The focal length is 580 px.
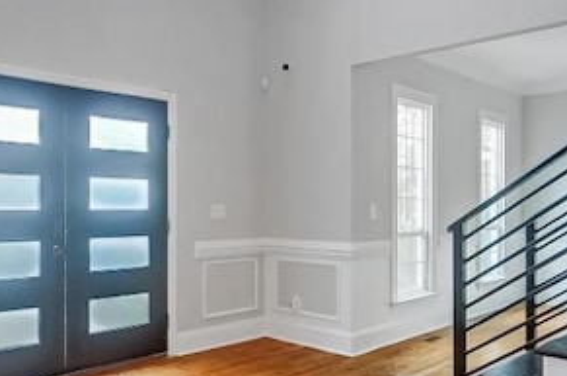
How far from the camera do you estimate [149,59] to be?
4447mm

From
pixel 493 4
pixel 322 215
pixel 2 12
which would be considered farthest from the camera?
pixel 322 215

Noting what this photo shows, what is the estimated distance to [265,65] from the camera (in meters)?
5.35

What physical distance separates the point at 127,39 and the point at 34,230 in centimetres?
161

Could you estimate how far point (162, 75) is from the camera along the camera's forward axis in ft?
14.9

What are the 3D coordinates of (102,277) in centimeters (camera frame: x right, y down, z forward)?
(-134, 66, 410)

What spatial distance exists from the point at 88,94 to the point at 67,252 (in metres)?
1.15

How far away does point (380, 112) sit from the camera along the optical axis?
17.3 ft

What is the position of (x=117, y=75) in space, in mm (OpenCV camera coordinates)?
(-1242, -842, 4209)

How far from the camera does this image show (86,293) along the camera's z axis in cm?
399

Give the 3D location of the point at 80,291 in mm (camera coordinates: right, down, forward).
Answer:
(-1451, 738, 3952)

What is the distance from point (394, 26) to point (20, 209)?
303 cm

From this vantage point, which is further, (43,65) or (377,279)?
(377,279)

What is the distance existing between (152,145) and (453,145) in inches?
133

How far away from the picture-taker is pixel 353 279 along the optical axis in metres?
4.90

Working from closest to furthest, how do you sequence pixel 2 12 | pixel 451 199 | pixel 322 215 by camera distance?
1. pixel 2 12
2. pixel 322 215
3. pixel 451 199

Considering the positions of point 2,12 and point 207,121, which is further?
point 207,121

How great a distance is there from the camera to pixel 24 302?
3.59 metres

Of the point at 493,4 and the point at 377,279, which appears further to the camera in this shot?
the point at 377,279

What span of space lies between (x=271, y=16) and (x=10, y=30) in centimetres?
247

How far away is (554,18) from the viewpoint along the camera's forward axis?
3980mm

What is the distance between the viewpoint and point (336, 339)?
4.88 metres

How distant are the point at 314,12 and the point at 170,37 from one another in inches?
49.5
